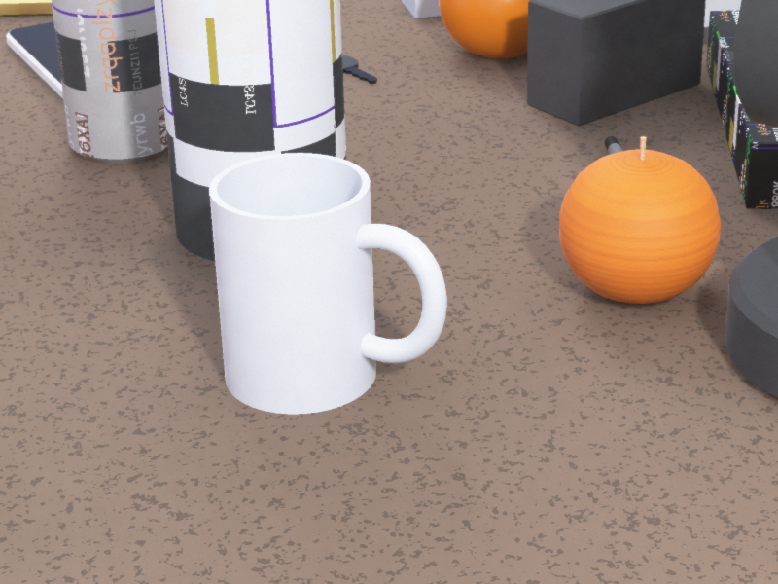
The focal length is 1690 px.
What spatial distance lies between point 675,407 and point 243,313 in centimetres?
18.2

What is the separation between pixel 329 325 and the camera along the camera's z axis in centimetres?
68.4

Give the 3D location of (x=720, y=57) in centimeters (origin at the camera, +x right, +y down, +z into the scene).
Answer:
(19.1, -13.5, 97.3)

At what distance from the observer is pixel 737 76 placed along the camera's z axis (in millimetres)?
667

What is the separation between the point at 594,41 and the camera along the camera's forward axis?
0.95m

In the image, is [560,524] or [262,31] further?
[262,31]

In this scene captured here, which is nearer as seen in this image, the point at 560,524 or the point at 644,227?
the point at 560,524

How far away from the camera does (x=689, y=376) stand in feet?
2.35

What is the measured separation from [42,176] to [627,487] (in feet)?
1.37

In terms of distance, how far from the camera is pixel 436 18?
1139 mm

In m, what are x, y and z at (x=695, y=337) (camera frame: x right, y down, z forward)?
(0.136, 0.020, 0.747)

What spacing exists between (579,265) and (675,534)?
0.17m

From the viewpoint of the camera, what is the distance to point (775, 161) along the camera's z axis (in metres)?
0.85

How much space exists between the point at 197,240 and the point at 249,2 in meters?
0.13

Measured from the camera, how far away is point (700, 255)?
29.40 inches

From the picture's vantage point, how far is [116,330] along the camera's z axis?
0.77 m

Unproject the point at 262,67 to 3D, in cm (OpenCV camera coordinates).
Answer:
(-5.8, -10.3, 77.3)

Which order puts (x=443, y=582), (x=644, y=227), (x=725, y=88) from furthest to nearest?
1. (x=725, y=88)
2. (x=644, y=227)
3. (x=443, y=582)

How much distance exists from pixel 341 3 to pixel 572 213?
0.46 meters

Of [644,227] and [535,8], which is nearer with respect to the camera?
[644,227]

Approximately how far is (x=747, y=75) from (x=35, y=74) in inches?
21.35

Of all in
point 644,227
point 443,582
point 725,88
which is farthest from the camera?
point 725,88

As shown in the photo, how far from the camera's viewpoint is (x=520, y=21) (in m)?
1.03
